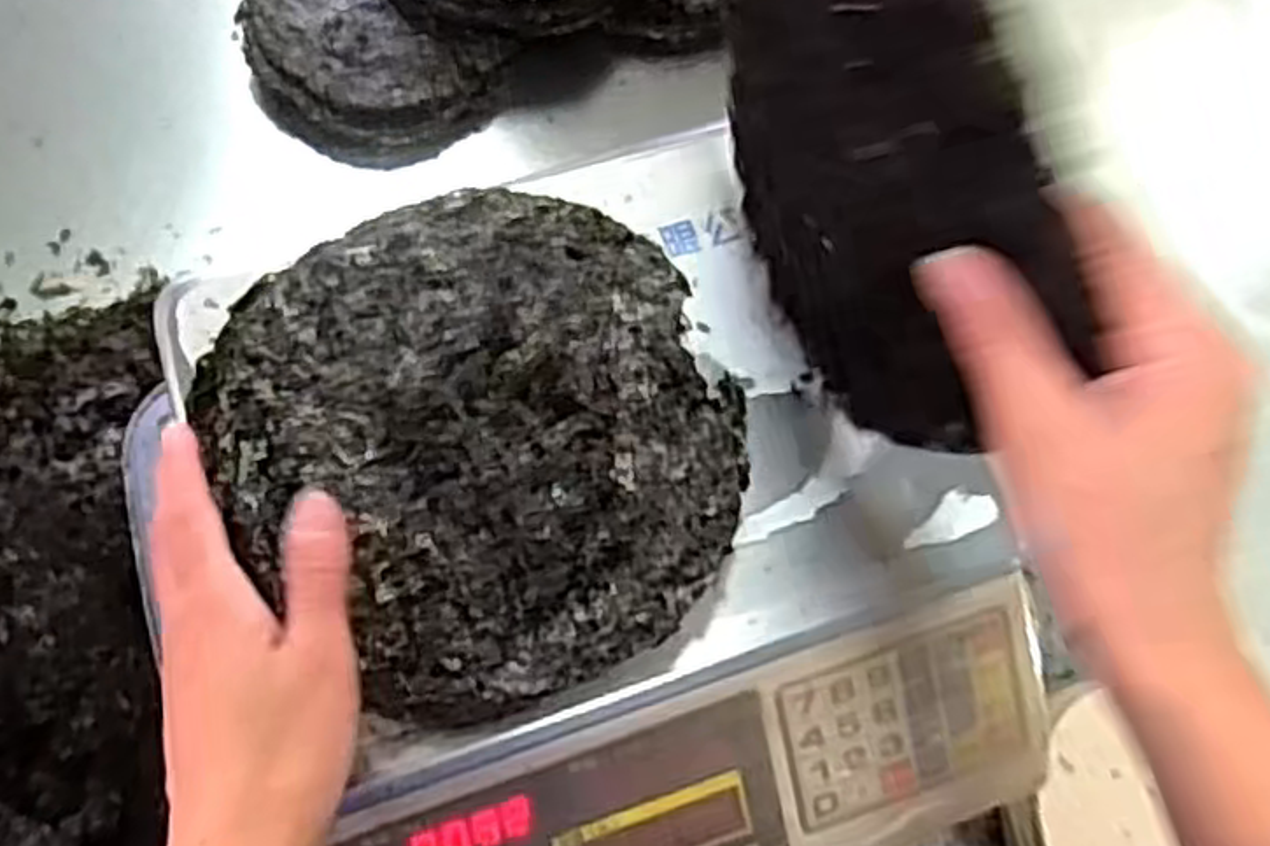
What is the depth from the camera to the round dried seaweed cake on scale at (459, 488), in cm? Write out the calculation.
Opposite edges: (224, 527), (687, 289)
Real span across the line of sight ≈ 20.5 cm
Apparent span = √((687 − 224)² + (527 − 289)²) = 521 px
Focal length ≈ 1140 px
Distance from the camera = focal length × real span / apparent span = 1140 × 20.5 / 521 = 44.9 cm
